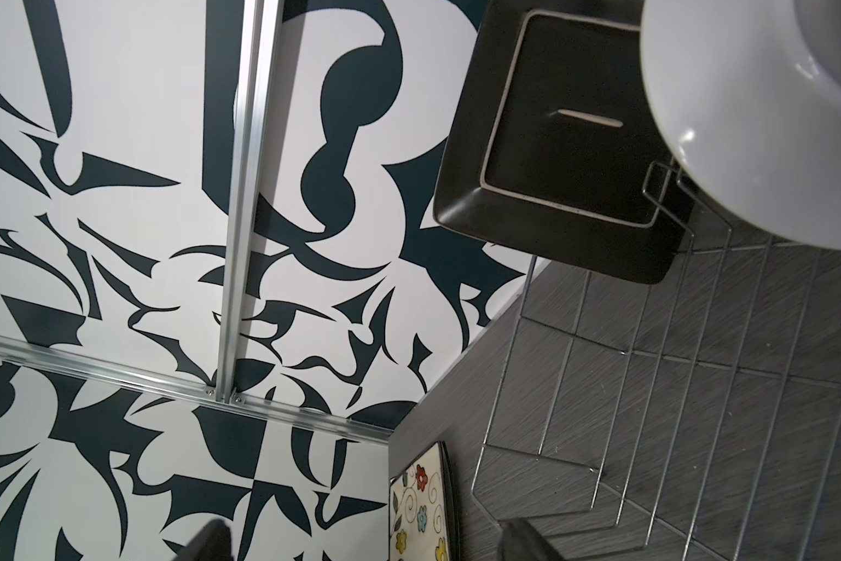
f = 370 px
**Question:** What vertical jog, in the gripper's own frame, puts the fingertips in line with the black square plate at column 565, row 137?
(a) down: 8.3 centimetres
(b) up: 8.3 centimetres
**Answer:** b

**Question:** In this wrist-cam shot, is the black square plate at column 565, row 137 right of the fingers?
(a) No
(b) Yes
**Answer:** b

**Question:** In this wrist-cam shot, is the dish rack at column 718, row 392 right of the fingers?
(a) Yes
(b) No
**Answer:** a

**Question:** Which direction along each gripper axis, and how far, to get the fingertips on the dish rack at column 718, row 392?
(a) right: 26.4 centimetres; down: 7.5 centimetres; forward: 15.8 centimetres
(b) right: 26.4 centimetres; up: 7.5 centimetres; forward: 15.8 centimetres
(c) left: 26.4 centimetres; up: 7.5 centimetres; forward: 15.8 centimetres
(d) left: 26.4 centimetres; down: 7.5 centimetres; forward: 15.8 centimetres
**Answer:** a

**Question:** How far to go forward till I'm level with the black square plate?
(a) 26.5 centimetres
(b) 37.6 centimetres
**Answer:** a

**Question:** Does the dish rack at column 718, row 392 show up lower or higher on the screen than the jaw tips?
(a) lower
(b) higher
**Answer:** b

